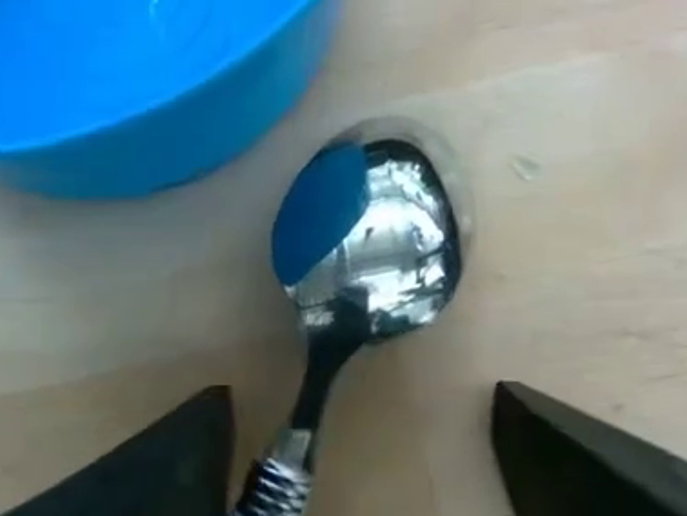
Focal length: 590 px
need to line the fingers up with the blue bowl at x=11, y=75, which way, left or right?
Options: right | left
left
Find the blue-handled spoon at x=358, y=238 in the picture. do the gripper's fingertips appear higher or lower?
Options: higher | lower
lower
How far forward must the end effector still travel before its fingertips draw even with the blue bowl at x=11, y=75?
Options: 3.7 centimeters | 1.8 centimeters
3.7 centimeters
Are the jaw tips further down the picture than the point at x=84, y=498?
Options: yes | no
no
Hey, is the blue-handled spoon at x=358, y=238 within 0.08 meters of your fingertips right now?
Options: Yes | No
Yes
